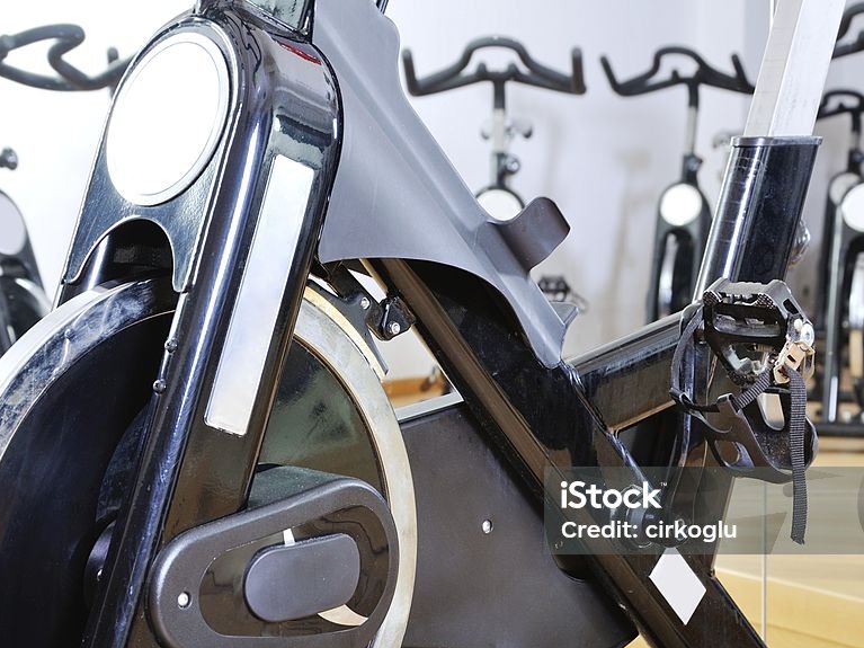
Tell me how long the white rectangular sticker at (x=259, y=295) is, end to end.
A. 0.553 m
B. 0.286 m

B.

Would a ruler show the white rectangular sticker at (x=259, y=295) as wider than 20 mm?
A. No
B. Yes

B.

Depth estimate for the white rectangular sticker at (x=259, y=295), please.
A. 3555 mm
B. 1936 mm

B.

